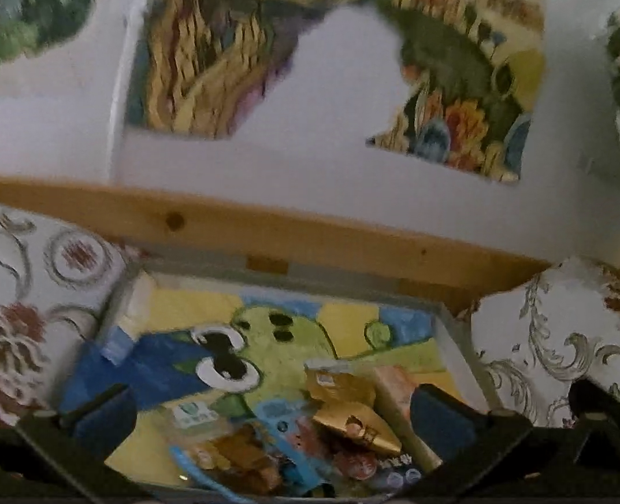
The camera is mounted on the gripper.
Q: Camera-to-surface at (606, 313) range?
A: 15.1 in
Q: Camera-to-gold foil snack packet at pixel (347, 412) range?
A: 11.1 in
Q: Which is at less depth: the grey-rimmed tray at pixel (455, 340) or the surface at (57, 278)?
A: the surface at (57, 278)
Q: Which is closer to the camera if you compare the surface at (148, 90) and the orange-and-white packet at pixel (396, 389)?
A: the orange-and-white packet at pixel (396, 389)
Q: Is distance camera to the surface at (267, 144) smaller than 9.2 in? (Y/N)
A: N
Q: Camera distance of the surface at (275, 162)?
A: 20.1 in
